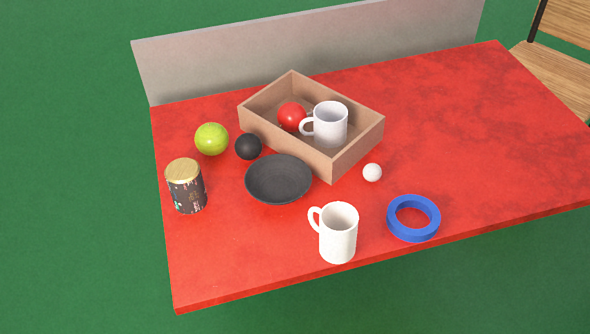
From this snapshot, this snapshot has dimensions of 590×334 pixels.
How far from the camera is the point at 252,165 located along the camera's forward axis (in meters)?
1.12

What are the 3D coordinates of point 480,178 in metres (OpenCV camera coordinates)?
(0.422, 0.026, 1.122)

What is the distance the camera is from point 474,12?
1.57m

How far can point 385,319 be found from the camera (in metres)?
1.77

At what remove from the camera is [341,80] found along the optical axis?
1392 millimetres

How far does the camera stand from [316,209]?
95.9 cm

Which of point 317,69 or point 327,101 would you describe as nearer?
point 327,101

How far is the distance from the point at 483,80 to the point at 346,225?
2.208ft

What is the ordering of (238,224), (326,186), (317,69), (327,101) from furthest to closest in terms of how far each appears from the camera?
(317,69)
(327,101)
(326,186)
(238,224)

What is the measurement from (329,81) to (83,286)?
1.26 metres

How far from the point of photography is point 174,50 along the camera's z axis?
1.37 meters

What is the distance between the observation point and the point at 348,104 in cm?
121.7

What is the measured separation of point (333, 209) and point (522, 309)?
119.4cm

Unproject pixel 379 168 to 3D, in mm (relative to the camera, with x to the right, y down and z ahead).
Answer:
(189, 4, 1102)

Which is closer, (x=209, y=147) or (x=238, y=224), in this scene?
(x=238, y=224)

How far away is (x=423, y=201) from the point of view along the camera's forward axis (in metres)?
1.05

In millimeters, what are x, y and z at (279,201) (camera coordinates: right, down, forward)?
(-35, 76, 1087)

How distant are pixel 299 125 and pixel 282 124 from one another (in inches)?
2.00

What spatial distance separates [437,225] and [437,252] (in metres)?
1.02

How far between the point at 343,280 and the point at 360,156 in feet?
2.82

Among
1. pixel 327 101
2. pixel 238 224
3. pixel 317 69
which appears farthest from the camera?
pixel 317 69

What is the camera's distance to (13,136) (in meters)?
2.53

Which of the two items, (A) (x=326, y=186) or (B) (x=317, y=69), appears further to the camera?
(B) (x=317, y=69)
